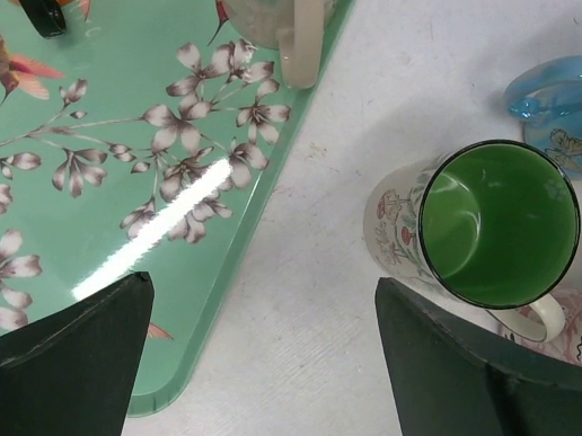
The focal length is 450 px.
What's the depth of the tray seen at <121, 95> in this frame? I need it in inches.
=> 13.2 in
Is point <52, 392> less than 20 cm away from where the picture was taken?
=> Yes
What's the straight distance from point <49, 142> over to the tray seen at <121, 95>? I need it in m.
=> 0.065 m
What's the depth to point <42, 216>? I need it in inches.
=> 12.9 in
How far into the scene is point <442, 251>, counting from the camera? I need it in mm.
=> 364 mm
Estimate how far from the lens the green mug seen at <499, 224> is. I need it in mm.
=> 340 mm
